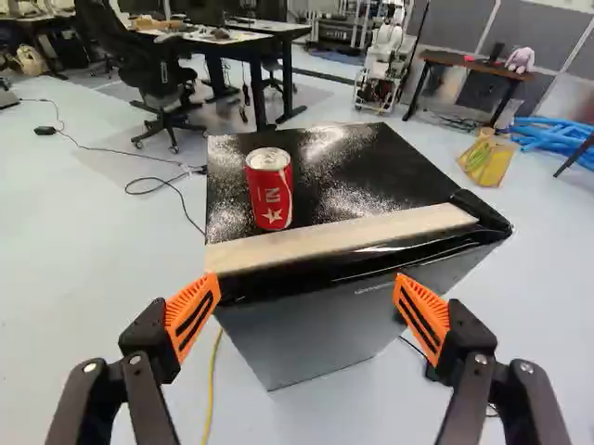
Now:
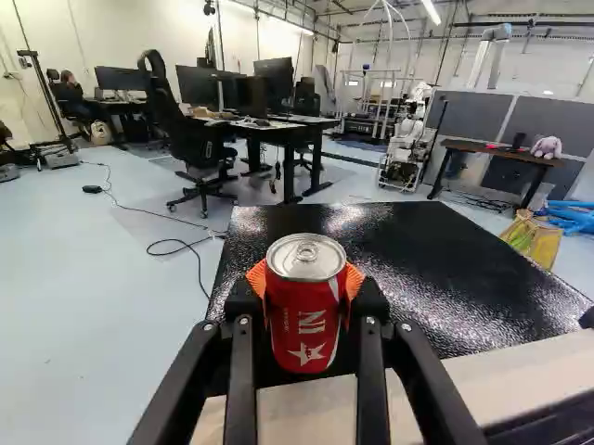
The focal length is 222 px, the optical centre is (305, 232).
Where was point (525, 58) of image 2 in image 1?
out of view
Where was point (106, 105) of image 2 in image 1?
[27, 23]
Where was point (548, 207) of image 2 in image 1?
[513, 124]
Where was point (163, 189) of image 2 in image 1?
[122, 124]
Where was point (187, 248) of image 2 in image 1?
[165, 186]
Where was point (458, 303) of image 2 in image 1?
[367, 193]
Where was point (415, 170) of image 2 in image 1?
[392, 87]
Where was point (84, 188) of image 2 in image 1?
[37, 130]
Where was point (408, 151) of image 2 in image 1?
[386, 65]
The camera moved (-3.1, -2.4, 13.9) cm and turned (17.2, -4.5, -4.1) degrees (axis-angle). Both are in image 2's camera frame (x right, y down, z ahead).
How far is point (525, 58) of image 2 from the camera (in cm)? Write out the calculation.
Match in image 1: out of view, so can't triangulate
Depth by eye ≈ 510.8 cm
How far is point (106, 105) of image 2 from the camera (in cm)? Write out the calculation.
Match in image 1: (27, 23)
Lens distortion: too large to triangulate
Depth by eye ≈ 346.0 cm
